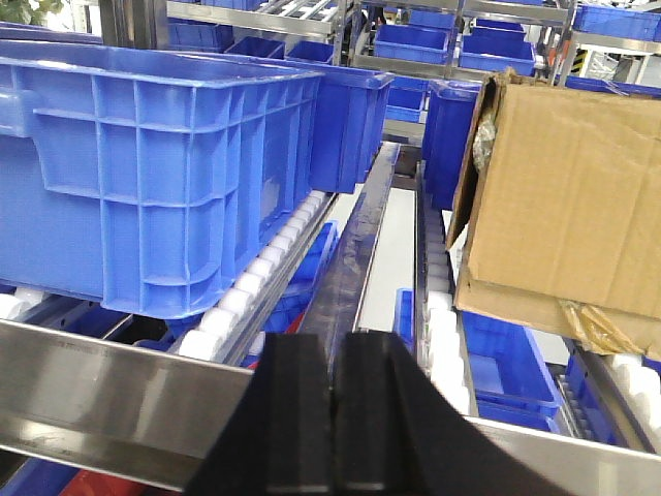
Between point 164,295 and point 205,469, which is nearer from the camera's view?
point 205,469

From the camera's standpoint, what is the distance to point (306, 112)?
63.7 centimetres

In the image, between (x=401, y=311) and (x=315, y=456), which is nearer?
(x=315, y=456)

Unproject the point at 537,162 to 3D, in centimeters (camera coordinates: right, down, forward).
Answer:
(15.7, -5.1, 40.1)

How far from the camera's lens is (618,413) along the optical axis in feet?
1.266

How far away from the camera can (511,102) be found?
1.295ft

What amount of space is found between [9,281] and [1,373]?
9.3 cm

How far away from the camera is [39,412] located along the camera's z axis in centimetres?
32.2

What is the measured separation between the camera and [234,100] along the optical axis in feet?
1.224

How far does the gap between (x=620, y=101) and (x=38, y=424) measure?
0.451m

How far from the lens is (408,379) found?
0.309 ft

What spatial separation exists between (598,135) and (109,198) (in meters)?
0.350

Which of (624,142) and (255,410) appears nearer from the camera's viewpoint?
(255,410)

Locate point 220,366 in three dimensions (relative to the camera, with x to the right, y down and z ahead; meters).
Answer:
(-0.066, 0.080, 0.300)

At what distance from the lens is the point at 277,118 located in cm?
50.9

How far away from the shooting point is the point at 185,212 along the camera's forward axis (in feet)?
1.140

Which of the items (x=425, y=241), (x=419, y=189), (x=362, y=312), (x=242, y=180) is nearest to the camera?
(x=362, y=312)

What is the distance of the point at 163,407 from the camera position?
305mm

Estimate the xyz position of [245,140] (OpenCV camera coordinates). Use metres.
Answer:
(-0.072, -0.073, 0.422)

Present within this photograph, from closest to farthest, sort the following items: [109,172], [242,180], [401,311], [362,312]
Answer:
[109,172], [362,312], [242,180], [401,311]

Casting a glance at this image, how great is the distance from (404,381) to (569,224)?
35.9 centimetres

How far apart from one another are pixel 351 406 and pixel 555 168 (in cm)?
36.0

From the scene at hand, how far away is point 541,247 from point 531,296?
4.6cm
